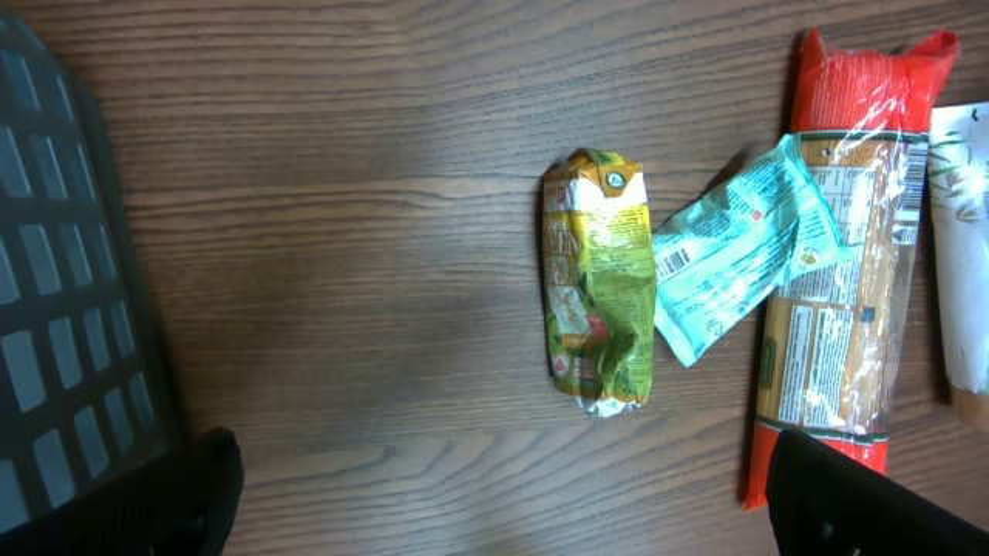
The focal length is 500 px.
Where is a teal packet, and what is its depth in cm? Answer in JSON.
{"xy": [753, 237], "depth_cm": 29.1}
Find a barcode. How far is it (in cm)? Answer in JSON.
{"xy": [907, 209], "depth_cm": 29.1}
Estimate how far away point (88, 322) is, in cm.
20.8
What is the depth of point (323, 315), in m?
0.296
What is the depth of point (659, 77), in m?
0.303
